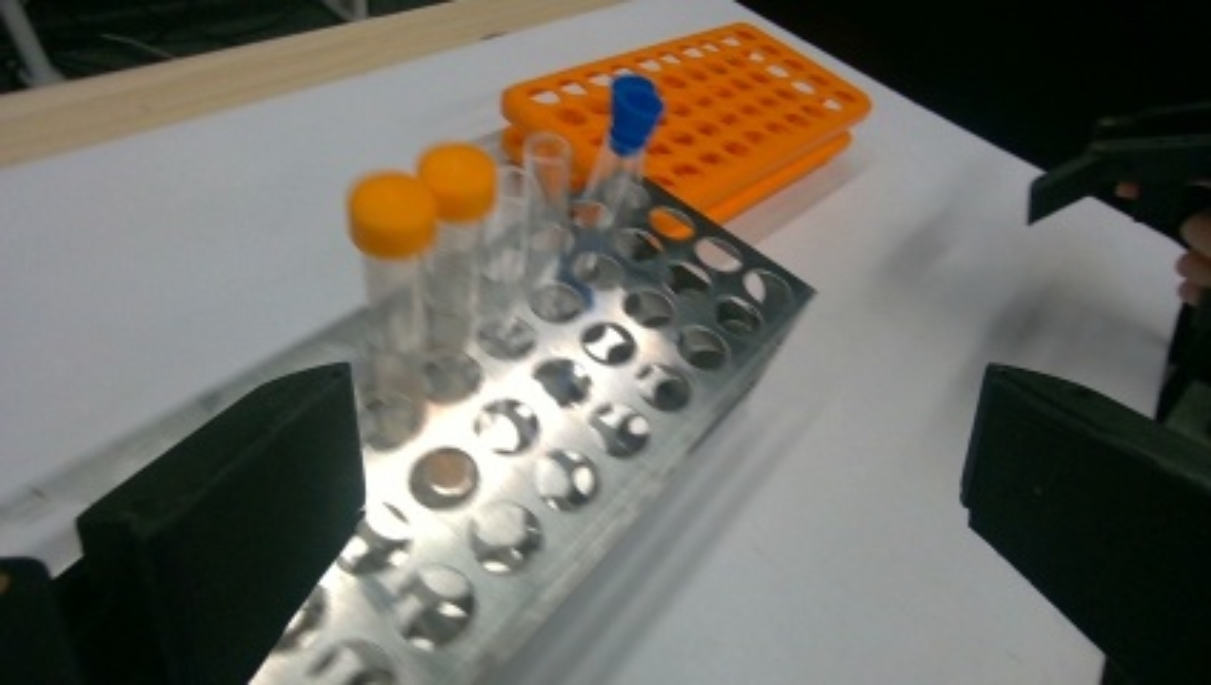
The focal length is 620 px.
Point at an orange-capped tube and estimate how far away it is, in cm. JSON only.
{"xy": [392, 204], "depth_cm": 15.0}
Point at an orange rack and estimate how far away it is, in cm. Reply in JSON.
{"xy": [764, 109], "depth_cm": 38.7}
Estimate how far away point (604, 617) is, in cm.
22.2
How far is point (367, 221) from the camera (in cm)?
14.7
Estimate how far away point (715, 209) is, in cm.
34.7
